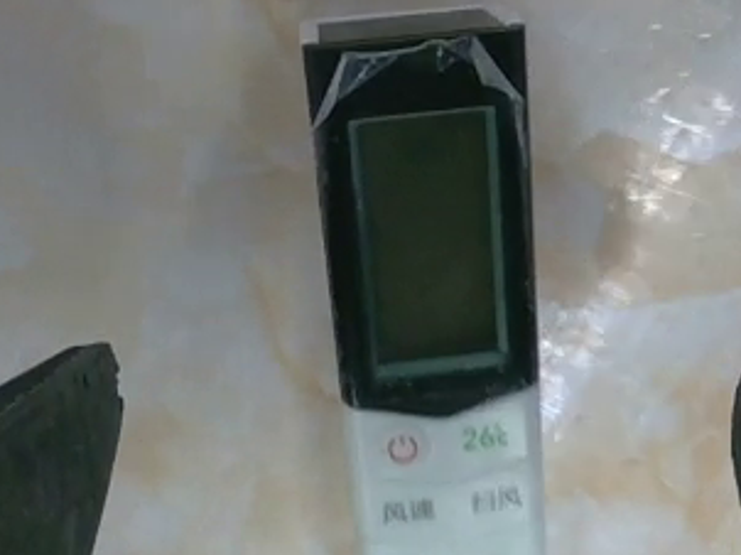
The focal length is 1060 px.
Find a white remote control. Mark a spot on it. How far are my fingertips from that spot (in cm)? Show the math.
Where the fingertips would meet: at (414, 383), depth: about 14.9 cm
White remote control: at (415, 74), depth: about 13.5 cm
Forward = object depth - fingertip depth = 13.5 - 14.9 = -1.4 cm
Right of the fingertips: about 0.0 cm
Down from the fingertips: about -4.1 cm
Distance = sqrt(forward^2 + right^2 + down^2) = sqrt((-1.4)^2 + 0.0^2 + (-4.1)^2) = 4.3 cm
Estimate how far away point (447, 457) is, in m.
0.154
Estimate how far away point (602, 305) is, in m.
0.176
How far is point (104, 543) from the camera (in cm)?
18.1
